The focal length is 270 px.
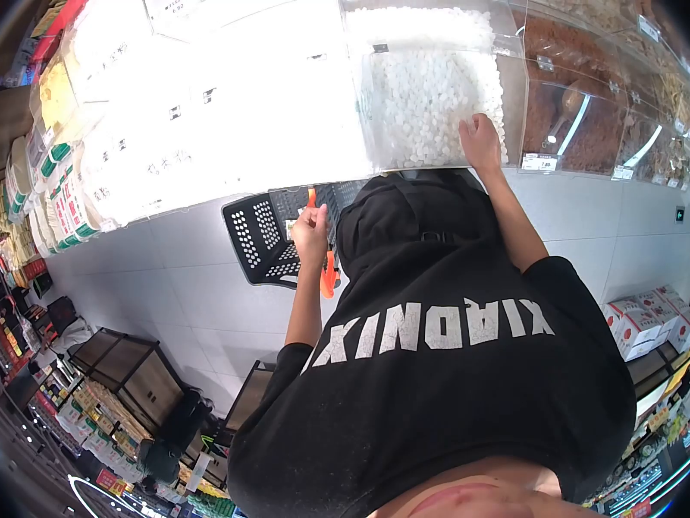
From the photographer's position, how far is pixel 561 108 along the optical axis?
0.378m

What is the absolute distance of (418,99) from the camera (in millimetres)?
493

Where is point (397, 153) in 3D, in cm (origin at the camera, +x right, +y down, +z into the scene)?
(11.3, -22.6, 53.0)

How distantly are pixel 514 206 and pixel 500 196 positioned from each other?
0.109ft

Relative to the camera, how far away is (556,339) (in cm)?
19.1

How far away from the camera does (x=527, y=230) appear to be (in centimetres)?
37.9

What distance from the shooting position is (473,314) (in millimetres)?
244

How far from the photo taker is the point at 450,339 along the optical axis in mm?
223

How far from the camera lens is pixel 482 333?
217mm

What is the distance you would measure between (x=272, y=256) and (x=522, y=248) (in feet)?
3.696

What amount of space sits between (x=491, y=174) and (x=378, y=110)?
0.262 meters

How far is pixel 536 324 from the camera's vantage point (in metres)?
0.208

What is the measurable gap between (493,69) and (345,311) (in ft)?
1.986

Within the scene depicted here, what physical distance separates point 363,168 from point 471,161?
0.728 feet

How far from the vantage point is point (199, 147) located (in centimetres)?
48.8

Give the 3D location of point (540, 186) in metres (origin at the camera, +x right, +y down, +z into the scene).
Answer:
(1.184, -0.439, 1.243)

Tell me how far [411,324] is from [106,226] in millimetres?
1090

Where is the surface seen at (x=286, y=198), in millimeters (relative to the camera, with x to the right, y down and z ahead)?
(-322, -333, 1423)
